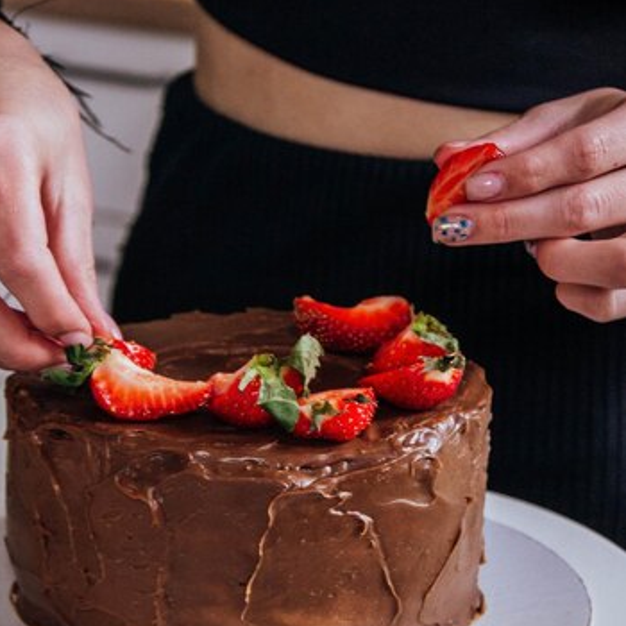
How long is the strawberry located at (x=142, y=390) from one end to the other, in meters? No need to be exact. 0.04
